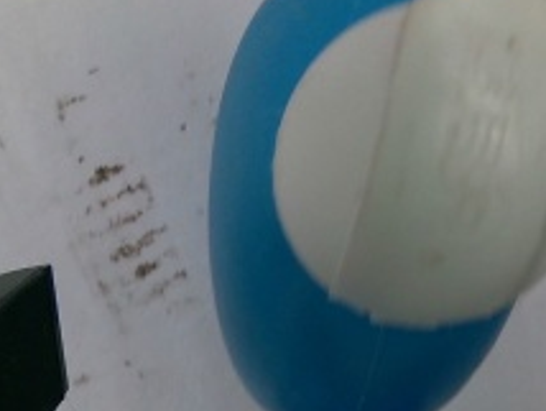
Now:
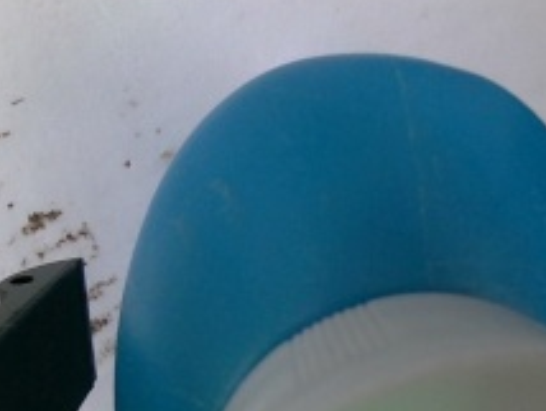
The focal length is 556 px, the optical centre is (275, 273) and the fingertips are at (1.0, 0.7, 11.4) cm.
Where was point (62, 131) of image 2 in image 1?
[129, 97]
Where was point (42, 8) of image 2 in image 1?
out of view
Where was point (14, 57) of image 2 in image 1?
[94, 33]
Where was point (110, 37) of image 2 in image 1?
[175, 18]
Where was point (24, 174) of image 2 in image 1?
[94, 133]
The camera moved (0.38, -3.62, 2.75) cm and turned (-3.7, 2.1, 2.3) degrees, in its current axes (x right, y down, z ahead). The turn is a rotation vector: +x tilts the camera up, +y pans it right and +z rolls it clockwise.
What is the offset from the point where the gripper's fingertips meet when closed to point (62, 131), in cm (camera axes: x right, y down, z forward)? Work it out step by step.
Same point in image 1: (129, 97)
Lens distortion: small
Corrected for the turn = (129, 97) rotated by (3.7, -2.1, -2.3) degrees = (95, 61)
Shift in y = 61 − 131 = -70 px
Pixels from centre = 61 − 273 = -212 px
Depth = (focal length × move down − pixels from centre × move ahead) / shift = (556 × (-3.62) − (-212) × 2.75) / (-70) = (-2012.72 − (-583)) / (-70) = -1429.72 / (-70) = 20.4 cm
Right of the camera = (x − centre x) × depth / focal length = (62 − 275) × 20.4 / 556 = -7.8 cm
Down from the camera = (y − centre y) × depth / focal length = (131 − 273) × 20.4 / 556 = -5.2 cm
From the fingertips = (right, down, depth) − fingertips = (-7.8, -5.2, 20.4) − (1.0, 0.7, 11.4) = (-8.8, -5.9, 9.0) cm
Between the fingers? no
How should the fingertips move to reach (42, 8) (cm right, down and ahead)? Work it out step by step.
Same point in image 1: out of view, so can't triangulate
Depth ≈ 19.6 cm
Right of the camera = (x − centre x) × depth / focal length = (42 − 275) × 19.6 / 556 = -8.2 cm
Down from the camera = (y − centre y) × depth / focal length = (8 − 273) × 19.6 / 556 = -9.3 cm
From the fingertips = (right, down, depth) − fingertips = (-8.2, -9.3, 19.6) − (1.0, 0.7, 11.4) = (-9.2, -10.0, 8.2) cm
Between the fingers? no
